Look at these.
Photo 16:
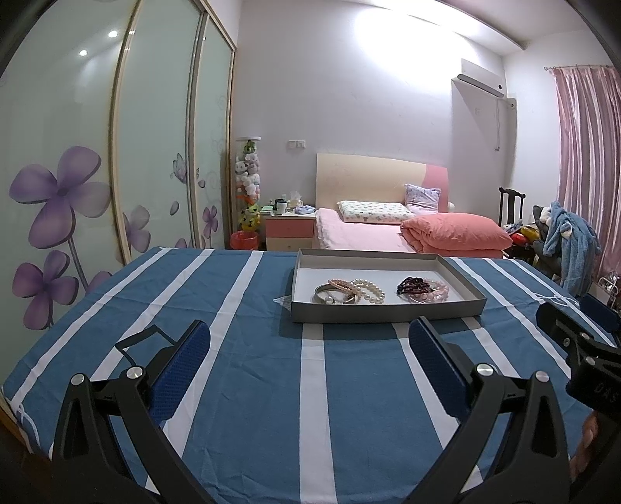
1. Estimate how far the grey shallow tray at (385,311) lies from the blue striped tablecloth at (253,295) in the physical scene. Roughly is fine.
0.2 meters
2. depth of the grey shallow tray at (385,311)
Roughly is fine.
0.3 meters
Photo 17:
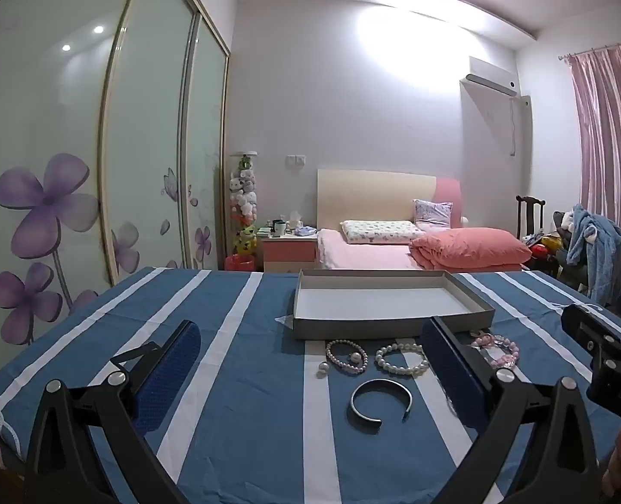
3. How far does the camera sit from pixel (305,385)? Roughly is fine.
0.3 meters
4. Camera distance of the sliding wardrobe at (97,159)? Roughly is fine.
0.7 meters
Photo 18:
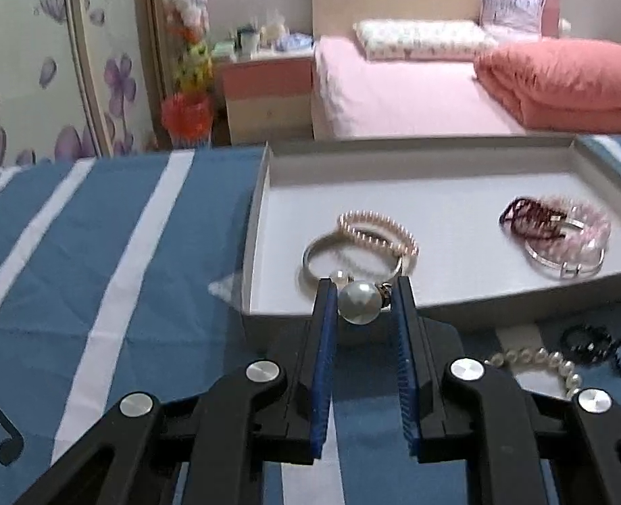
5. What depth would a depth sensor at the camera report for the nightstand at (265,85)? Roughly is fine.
1.9 meters
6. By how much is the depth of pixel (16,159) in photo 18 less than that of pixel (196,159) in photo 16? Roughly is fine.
0.5 meters
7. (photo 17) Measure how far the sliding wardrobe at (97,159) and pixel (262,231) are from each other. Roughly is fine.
1.6 meters
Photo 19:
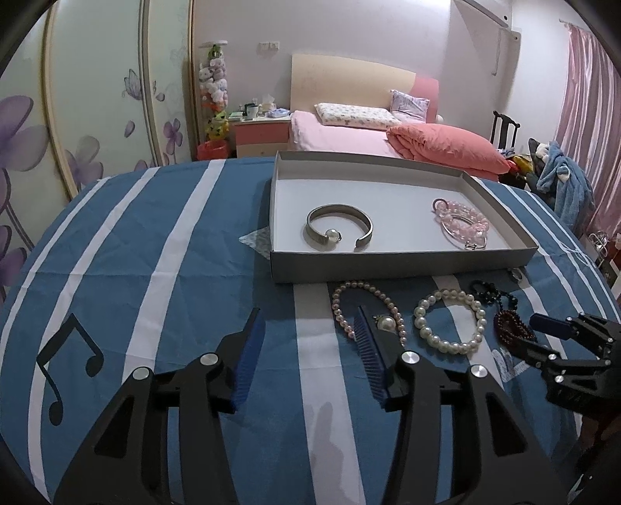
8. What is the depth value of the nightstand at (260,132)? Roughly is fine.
1.7 meters
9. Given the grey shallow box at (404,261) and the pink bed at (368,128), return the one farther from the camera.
the pink bed
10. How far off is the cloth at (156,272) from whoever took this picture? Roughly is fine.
0.2 meters
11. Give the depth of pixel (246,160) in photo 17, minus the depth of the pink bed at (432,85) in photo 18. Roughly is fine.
0.7 meters
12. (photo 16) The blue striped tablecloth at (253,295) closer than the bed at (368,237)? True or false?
true
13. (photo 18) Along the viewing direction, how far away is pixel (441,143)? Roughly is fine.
0.4 meters
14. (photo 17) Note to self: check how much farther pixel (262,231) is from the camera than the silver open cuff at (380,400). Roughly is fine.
2.0 meters
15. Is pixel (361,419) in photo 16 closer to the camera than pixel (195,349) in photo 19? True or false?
false
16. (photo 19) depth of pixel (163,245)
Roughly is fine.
0.2 meters
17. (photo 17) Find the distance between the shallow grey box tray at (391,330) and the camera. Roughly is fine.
0.4 meters
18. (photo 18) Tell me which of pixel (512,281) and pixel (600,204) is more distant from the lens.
pixel (600,204)
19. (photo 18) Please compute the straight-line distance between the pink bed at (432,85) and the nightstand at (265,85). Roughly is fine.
0.8 meters
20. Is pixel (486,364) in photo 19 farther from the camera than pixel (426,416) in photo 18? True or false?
true
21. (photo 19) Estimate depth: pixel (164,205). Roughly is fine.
0.3 meters
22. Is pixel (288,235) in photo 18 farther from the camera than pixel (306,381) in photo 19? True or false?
true
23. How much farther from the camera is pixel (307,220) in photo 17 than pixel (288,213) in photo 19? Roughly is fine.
2.2 meters
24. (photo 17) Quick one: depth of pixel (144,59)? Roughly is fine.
0.8 meters
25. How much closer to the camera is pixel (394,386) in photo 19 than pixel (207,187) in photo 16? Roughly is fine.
1.7 meters
